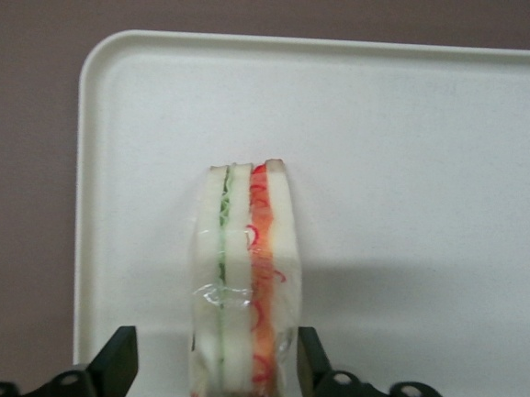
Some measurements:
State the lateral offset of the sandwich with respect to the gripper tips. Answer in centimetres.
1.0 centimeters right.
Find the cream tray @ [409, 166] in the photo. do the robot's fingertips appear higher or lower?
Lower.
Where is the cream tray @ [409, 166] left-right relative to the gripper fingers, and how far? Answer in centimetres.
11.7 centimeters right.
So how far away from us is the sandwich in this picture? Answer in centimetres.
Roughly 16.2 centimeters.
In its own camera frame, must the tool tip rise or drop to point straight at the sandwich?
Up.
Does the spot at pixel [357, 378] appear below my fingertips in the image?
Yes.
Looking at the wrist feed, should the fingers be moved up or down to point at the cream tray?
Up.
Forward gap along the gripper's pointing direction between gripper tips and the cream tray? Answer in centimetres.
Roughly 7.8 centimeters.
